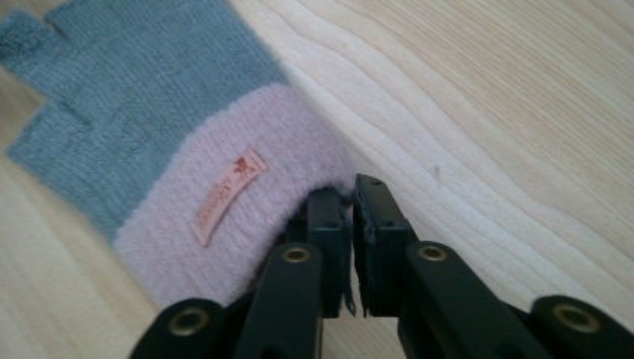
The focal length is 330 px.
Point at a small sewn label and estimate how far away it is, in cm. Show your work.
Pixel: (247, 168)
Edge pixels: (196, 234), (257, 154)
Apparent span = √((257 − 196)² + (234 − 154)²) = 101 px
Actual span ≈ 2.9 cm
Distance = focal length × actual span ÷ apparent span = 330 × 2.9 ÷ 101 = 9.5 cm
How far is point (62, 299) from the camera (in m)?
0.13
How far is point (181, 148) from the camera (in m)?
0.11
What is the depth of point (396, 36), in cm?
16.2
